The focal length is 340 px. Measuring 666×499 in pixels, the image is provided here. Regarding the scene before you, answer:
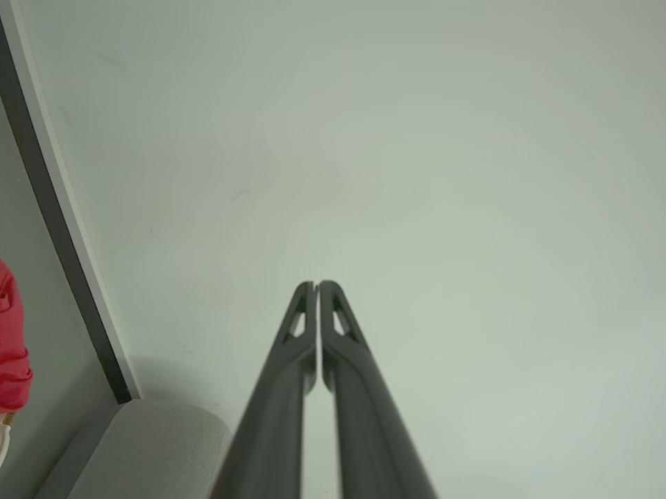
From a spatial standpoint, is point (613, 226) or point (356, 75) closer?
point (356, 75)

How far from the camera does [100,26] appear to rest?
464mm

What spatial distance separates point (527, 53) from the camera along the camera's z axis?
516mm

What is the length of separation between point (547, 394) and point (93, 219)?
109.1cm

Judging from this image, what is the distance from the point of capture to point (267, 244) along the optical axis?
634 millimetres

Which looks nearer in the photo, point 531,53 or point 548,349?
point 531,53

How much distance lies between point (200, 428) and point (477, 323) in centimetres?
61.8

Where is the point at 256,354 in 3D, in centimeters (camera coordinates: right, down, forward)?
(-17.6, 24.3, 75.7)

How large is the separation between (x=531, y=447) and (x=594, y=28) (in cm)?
99.8

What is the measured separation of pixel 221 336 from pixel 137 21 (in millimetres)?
586

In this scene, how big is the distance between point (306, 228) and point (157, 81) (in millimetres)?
333

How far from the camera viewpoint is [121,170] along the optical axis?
1.830 feet

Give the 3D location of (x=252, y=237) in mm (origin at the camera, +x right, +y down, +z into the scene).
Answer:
(-152, -22, 626)

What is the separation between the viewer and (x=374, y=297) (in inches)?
27.58

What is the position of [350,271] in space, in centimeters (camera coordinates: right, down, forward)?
(3.4, 4.4, 67.0)

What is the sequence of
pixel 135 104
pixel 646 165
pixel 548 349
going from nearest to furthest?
pixel 135 104 < pixel 646 165 < pixel 548 349

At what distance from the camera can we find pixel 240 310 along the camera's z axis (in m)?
0.70

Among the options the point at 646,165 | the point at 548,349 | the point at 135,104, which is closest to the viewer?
the point at 135,104

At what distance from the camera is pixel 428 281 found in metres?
0.69

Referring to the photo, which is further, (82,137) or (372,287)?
(372,287)

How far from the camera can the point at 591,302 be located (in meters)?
0.71

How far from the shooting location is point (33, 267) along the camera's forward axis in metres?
0.56

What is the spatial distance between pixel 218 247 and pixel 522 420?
0.89 metres
